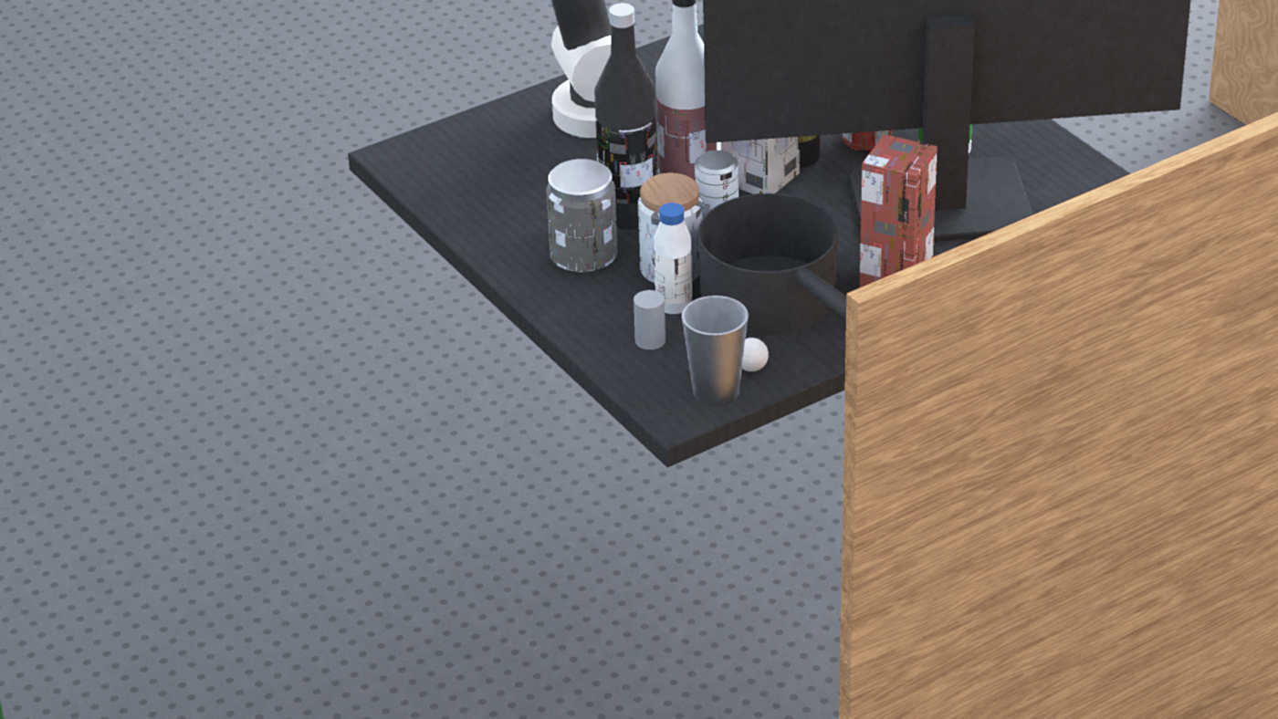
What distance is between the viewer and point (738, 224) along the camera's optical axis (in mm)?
3675

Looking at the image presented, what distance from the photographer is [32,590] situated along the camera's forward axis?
4.30 m

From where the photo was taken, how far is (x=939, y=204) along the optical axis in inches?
148.17

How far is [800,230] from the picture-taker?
3673 millimetres

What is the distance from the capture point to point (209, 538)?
4.38 m

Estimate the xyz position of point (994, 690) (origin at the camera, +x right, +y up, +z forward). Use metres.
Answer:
(0.404, -0.376, 3.365)

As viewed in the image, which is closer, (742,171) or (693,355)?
(693,355)

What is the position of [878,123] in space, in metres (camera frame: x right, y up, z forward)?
(0.301, 0.296, 3.713)

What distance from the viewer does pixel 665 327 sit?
11.704 ft

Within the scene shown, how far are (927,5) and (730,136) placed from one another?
0.30m

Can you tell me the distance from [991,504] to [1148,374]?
228mm

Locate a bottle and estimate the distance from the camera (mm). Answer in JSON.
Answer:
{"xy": [673, 258], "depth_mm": 3574}

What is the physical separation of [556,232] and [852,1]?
46.1 centimetres

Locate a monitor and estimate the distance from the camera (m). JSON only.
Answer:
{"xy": [937, 78], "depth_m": 3.649}

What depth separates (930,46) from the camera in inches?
142.50

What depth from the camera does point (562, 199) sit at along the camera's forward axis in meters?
3.64

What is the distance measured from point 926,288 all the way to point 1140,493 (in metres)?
0.53

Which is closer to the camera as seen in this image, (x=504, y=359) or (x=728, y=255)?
(x=728, y=255)

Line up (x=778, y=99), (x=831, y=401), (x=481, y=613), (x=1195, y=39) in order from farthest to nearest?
(x=1195, y=39) > (x=831, y=401) > (x=481, y=613) > (x=778, y=99)
